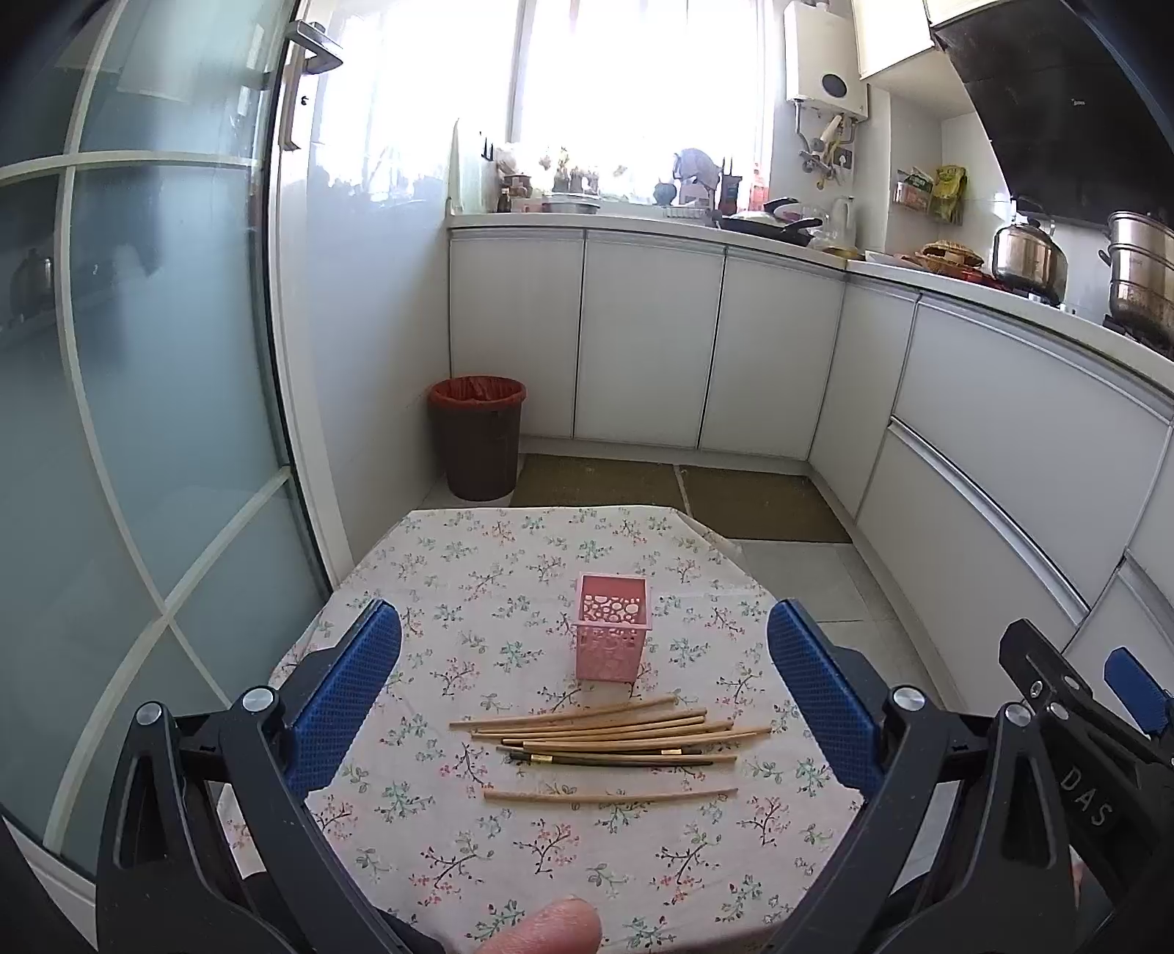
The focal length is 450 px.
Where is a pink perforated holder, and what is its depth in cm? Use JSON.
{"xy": [613, 624], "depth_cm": 44.3}
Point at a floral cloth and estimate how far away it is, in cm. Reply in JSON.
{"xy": [478, 588], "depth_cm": 59.0}
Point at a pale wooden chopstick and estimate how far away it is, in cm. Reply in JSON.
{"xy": [764, 730], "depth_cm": 40.6}
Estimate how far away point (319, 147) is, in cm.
47.9
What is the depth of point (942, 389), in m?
0.739
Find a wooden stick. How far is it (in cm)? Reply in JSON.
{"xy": [486, 793], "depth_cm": 33.8}
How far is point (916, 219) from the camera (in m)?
1.147
